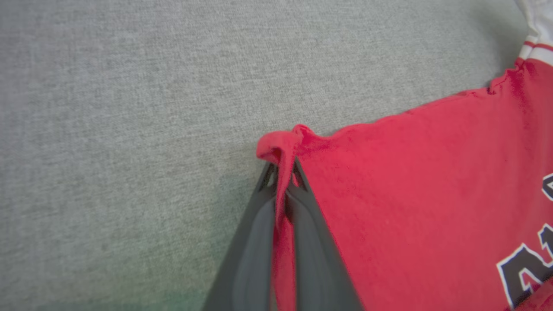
Comparing the point at x=164, y=195 and the point at x=237, y=73, the more distant object is the point at x=237, y=73.
The point at x=192, y=102 sits 0.105 metres from the camera.
Relative to the camera, the point at x=233, y=47 sits at a depth of 0.119 metres.
